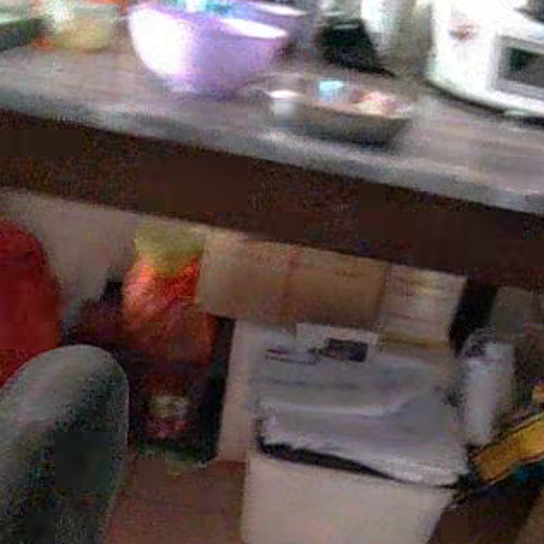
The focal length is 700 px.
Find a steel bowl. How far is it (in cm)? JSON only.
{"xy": [327, 107], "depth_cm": 57.2}
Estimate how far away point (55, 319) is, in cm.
88.9
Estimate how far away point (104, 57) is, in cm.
75.5
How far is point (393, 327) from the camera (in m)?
1.20
